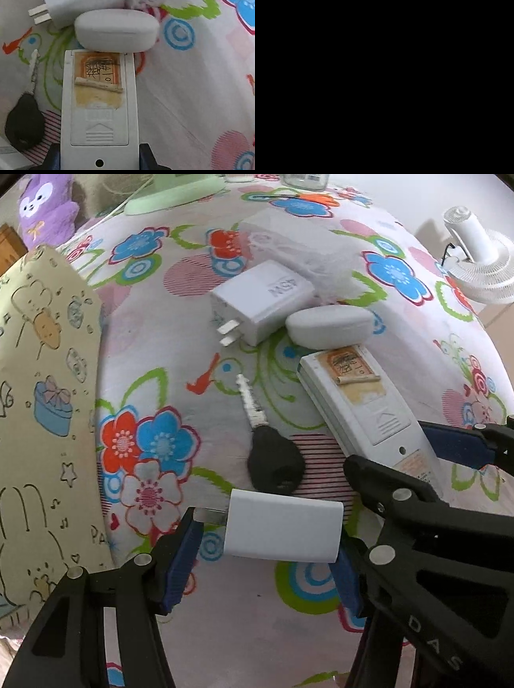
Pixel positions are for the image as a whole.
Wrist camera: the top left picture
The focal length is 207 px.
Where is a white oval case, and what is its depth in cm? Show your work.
Pixel: (116, 30)
Endpoints: (75, 31), (159, 31)
Size in the image = 159 - 75 = 84 px
Real size ≈ 5.3 cm
Depth = focal length × real size / size in the image = 207 × 5.3 / 84 = 13.1 cm
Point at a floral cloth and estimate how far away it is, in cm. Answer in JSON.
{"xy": [218, 86], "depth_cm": 13.6}
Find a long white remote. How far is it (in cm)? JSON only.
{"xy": [99, 136], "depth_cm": 11.2}
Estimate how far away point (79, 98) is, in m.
0.119
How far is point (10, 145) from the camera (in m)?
0.134
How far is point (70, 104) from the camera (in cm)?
11.8
